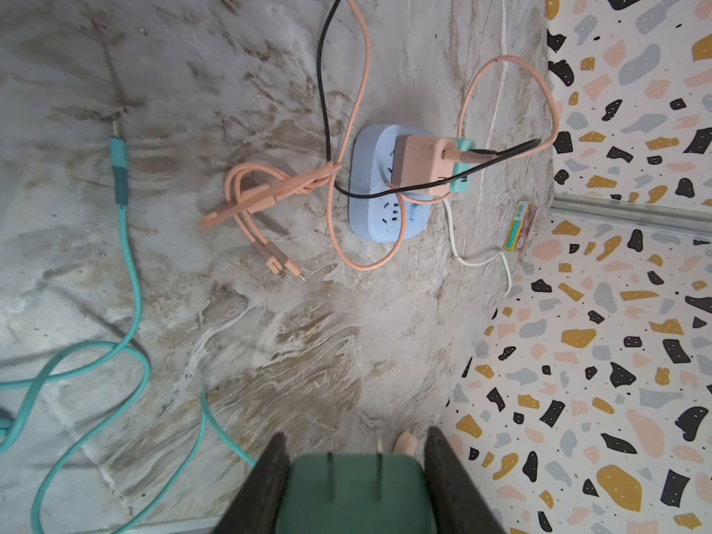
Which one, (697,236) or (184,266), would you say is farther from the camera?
(697,236)

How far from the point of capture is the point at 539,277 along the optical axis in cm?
72.5

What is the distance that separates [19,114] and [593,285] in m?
0.863

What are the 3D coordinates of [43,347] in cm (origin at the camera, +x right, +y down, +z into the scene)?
(-17.3, 4.2, 16.0)

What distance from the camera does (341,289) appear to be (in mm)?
310

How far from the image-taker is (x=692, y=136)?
19.85 inches

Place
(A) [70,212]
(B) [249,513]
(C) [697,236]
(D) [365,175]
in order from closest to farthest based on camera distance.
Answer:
1. (B) [249,513]
2. (A) [70,212]
3. (D) [365,175]
4. (C) [697,236]

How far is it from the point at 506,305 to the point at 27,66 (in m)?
0.806

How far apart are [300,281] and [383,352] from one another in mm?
184

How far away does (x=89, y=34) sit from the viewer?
142 mm

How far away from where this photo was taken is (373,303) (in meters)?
0.355

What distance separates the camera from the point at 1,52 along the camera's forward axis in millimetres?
126

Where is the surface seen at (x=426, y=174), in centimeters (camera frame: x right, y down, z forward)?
(5.4, -6.7, 23.8)

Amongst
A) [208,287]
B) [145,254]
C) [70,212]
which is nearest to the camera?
[70,212]

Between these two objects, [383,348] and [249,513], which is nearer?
[249,513]

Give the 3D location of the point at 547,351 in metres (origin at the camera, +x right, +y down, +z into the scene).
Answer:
(0.417, 0.174, 0.658)

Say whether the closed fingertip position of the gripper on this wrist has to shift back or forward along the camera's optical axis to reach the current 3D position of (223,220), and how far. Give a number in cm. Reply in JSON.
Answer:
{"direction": "forward", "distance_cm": 10.8}

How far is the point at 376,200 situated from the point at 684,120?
1.875ft

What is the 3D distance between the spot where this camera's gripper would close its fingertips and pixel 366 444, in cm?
40.6

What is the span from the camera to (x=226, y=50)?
0.182 metres

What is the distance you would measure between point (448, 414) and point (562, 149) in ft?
1.959

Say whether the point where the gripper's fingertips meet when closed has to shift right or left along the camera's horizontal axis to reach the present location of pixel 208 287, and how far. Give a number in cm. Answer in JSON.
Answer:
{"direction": "left", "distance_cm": 10.5}

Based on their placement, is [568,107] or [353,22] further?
[568,107]

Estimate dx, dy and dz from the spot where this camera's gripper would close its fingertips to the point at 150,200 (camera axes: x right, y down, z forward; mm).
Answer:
(-120, -90, 83)

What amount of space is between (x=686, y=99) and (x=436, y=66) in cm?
44.4

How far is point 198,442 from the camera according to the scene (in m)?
0.243

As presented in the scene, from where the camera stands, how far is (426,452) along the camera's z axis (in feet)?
0.284
